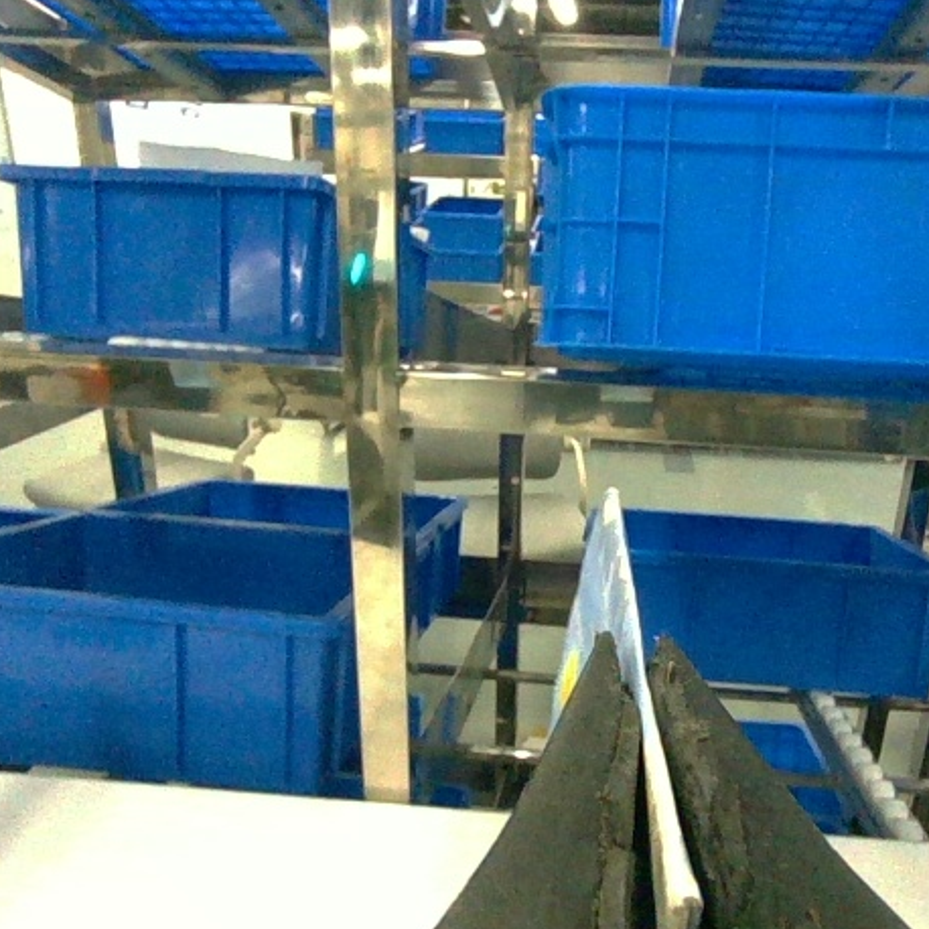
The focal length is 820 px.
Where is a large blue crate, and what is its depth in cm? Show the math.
Position in the image: (796, 234)
Opposite edges: (864, 372), (873, 97)
Apparent span = sqrt((873 - 864)**2 + (372 - 97)**2) = 275 px
Actual span ~ 16.5 cm
Depth = focal length * actual span / apparent span = 820 * 16.5 / 275 = 49.2 cm
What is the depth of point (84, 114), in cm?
116.8
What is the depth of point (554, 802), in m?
0.071
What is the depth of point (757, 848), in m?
0.066
